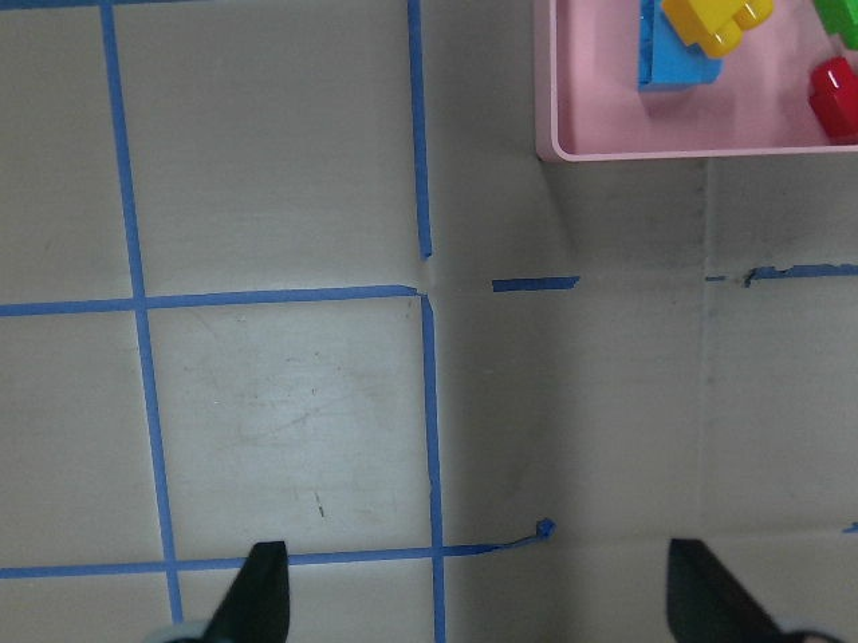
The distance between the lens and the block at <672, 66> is 465 mm.
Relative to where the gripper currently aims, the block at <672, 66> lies 164 mm right and 215 mm up.
